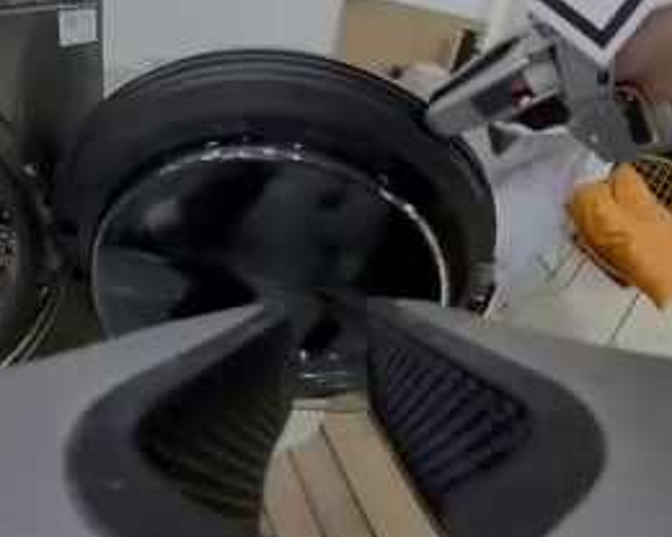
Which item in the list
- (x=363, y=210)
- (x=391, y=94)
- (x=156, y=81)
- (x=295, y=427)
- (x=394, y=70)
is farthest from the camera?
(x=394, y=70)

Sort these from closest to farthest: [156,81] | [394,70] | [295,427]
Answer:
[156,81] → [295,427] → [394,70]

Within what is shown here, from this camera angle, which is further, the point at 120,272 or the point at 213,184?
the point at 120,272

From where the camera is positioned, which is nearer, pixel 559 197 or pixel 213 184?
pixel 213 184

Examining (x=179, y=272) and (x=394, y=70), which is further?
(x=394, y=70)

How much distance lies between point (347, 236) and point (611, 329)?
1.813m

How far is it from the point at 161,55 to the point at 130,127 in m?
0.798

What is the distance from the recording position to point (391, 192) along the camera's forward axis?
301mm

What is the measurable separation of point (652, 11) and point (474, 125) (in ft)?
0.461

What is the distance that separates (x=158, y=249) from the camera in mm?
307

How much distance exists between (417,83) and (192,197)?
0.989 m

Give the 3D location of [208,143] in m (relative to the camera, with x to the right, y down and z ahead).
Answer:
(-0.091, -0.084, 0.257)

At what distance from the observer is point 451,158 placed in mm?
298

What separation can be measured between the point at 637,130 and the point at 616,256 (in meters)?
1.149

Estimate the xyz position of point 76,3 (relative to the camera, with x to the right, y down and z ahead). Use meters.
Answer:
(-0.242, -0.221, 0.252)

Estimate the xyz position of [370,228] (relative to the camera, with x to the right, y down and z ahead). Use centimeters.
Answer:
(2.8, -3.1, 31.3)

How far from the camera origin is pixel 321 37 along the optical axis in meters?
1.001

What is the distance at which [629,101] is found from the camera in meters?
0.209

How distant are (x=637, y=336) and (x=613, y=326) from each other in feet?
0.417

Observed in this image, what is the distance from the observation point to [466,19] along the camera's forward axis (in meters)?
1.133

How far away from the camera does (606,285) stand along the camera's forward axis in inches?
71.97

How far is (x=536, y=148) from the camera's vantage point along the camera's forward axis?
940mm

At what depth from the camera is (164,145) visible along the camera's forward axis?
259mm
